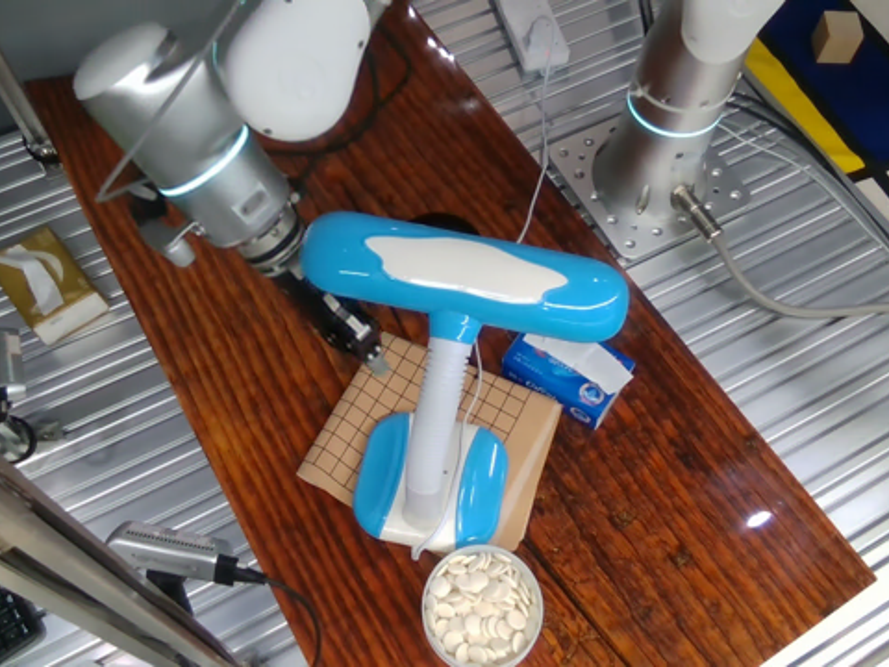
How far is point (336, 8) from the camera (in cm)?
62.8
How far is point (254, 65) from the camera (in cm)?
62.7
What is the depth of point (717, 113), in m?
1.054
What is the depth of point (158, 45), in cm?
69.3
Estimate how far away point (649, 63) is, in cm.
102.0
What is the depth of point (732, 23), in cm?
91.1
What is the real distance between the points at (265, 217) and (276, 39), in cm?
21.3
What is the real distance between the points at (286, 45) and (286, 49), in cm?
0.3
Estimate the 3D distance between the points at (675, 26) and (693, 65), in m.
0.050
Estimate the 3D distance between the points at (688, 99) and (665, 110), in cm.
3.4
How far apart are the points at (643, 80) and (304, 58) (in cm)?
54.4
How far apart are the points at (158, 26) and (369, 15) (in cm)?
18.8
